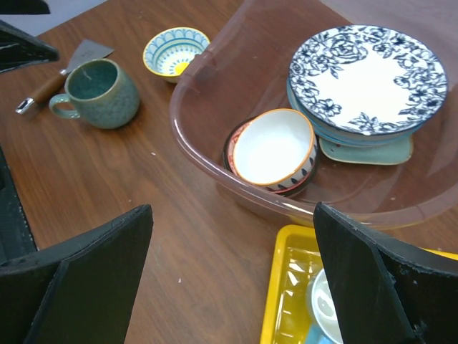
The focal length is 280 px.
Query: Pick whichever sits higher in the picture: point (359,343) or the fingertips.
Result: the fingertips
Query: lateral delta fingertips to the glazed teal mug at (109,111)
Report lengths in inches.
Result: left: 8.0 inches
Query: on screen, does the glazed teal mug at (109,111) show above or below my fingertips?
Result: above
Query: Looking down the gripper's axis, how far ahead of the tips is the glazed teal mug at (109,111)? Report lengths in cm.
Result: 29.0 centimetres
